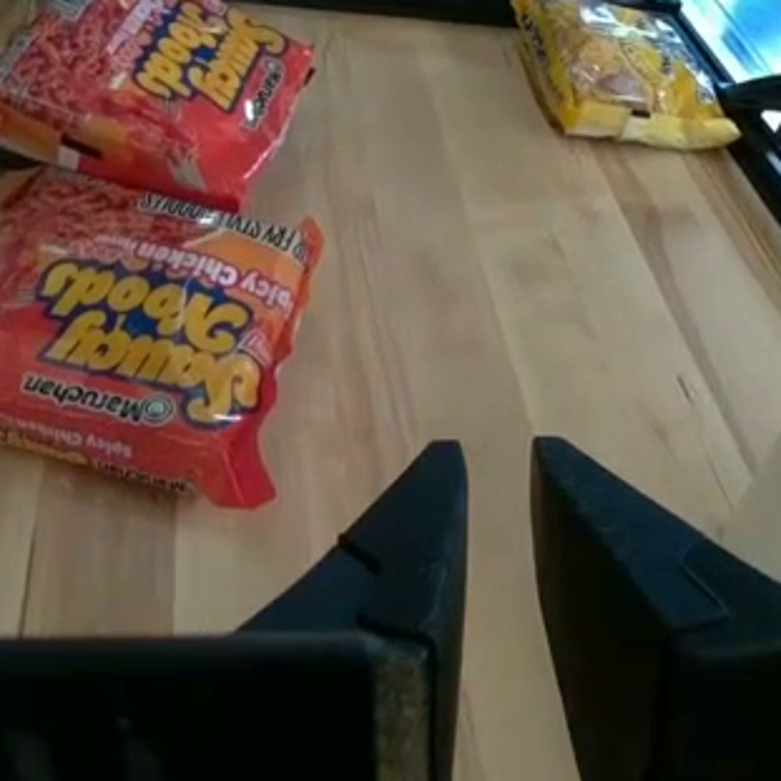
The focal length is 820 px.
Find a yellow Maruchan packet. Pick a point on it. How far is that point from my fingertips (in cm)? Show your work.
Where the fingertips would meet: at (509, 470), depth ≈ 10.9 cm
Yellow Maruchan packet: at (624, 89), depth ≈ 46.8 cm
Ahead = object depth - fingertip depth = 46.8 - 10.9 = 35.9 cm
Right of the fingertips ≈ 10.1 cm
Down from the fingertips ≈ -15.8 cm
Distance = √(ahead² + right² + down²) = √(35.9² + 10.1² + (-15.8)²) = 40.5 cm
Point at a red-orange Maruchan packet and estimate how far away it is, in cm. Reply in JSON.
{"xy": [94, 352], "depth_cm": 27.0}
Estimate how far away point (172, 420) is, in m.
0.26
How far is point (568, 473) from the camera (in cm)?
9.2
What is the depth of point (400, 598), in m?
0.06
